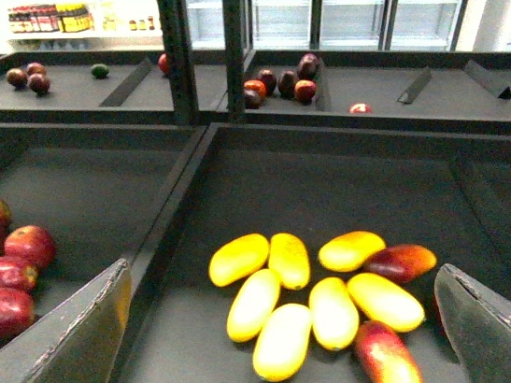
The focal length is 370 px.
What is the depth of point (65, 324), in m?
0.07
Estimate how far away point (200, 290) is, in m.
0.63
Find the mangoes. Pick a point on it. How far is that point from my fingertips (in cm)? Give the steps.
Where the fingertips would meet: pixel (281, 275), depth ≈ 10.0 cm
Mangoes: pixel (281, 342), depth ≈ 48.4 cm
Forward = object depth − fingertip depth = 48.4 − 10.0 = 38.4 cm
Right of the fingertips ≈ 3.0 cm
Down from the fingertips ≈ 17.3 cm
Total distance = √(forward² + right² + down²) = √(38.4² + 3.0² + 17.3²) = 42.2 cm
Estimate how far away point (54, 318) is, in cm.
7.5
